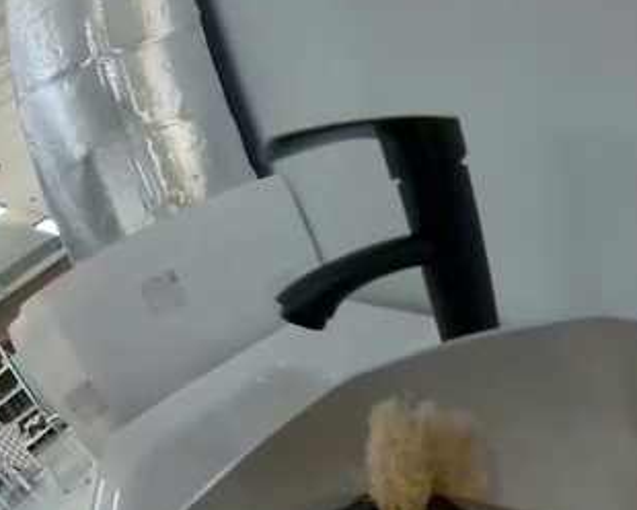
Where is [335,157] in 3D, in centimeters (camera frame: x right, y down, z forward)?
(1.9, -12.4, 40.7)

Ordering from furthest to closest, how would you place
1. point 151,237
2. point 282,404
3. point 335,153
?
point 151,237, point 335,153, point 282,404

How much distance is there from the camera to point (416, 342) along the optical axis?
27.4 centimetres

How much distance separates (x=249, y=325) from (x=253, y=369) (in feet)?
0.40

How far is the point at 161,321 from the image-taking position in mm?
473

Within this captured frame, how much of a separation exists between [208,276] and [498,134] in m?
0.44

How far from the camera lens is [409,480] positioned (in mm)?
79

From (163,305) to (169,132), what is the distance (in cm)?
30.5

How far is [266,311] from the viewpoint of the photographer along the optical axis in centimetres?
52.8

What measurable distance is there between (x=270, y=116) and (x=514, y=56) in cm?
41.8

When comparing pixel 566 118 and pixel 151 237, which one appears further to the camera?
pixel 151 237

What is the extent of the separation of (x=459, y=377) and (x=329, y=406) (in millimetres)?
61

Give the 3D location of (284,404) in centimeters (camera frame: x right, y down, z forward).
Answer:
(-4.2, 15.5, 31.2)

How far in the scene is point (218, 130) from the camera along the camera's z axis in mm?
596

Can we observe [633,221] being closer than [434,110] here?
Yes

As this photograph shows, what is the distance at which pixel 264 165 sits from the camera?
61.3 centimetres

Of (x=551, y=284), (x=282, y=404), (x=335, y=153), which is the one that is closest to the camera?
(x=551, y=284)

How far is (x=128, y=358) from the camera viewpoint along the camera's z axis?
0.45 meters

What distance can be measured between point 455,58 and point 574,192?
0.13 m

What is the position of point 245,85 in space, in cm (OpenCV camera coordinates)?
(-13.8, -30.5, 56.9)

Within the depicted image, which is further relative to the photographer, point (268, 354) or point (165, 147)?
point (165, 147)

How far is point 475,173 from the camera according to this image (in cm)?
22.7

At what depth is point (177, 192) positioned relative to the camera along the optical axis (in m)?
0.57
